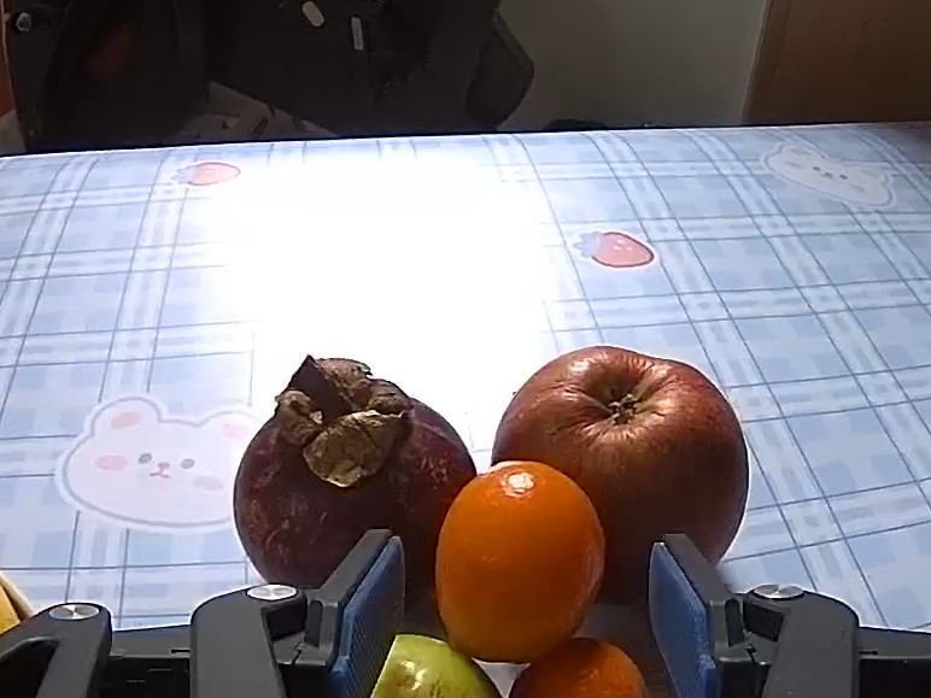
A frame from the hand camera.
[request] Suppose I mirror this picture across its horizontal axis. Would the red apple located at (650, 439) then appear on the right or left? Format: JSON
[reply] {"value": "right"}
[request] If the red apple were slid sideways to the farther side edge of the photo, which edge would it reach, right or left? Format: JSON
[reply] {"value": "left"}
